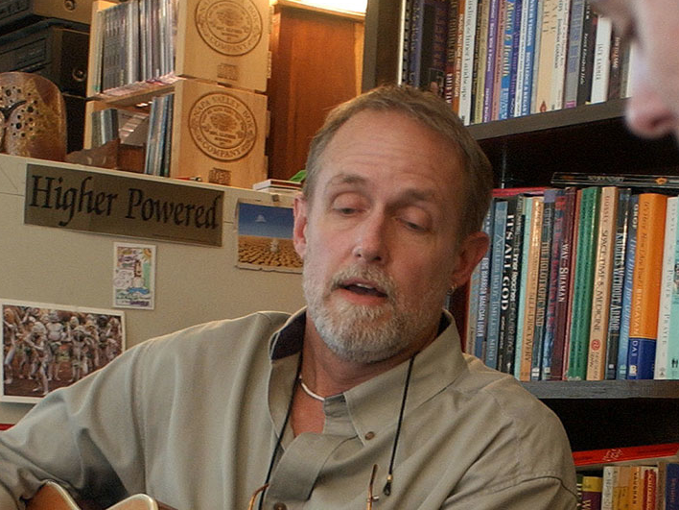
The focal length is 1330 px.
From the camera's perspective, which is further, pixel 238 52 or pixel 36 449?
pixel 238 52

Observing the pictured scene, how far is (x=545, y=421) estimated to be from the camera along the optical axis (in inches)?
56.5

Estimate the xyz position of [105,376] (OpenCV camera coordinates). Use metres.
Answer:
(-0.29, 0.15, 1.68)

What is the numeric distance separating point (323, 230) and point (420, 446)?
0.30 metres

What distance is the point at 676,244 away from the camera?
1601mm

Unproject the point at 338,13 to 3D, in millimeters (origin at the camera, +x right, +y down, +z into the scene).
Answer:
(-2, -455, 2517)

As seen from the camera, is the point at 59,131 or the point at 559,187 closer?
the point at 559,187

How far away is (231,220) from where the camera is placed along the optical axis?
219 centimetres

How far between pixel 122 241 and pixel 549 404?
0.70 metres

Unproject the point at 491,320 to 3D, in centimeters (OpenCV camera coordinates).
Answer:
(20, 9, 178)

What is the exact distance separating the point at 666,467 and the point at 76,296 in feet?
3.00

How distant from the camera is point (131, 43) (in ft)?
8.07

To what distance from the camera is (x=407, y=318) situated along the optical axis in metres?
1.53

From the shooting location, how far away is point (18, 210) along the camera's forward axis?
1.98 m

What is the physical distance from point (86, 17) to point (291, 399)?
132 cm

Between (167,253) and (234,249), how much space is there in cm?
12

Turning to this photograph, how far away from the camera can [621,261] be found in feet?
5.41

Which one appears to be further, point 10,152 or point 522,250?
point 10,152

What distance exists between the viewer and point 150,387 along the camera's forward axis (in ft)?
5.40

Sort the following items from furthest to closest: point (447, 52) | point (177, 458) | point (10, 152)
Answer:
1. point (10, 152)
2. point (447, 52)
3. point (177, 458)

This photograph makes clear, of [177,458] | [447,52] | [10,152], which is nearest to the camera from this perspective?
[177,458]

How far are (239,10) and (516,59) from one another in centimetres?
72

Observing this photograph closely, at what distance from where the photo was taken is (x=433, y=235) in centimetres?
157
